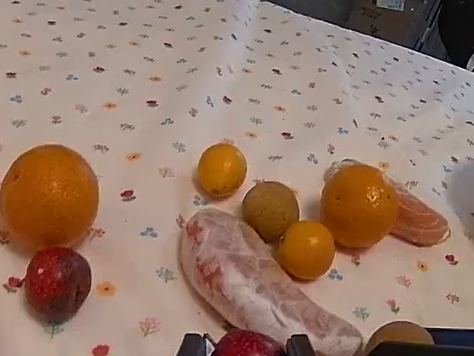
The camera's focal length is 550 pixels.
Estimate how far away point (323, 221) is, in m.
0.261
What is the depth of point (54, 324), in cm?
18.5
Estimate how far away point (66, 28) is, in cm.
35.9
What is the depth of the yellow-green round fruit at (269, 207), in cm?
24.9
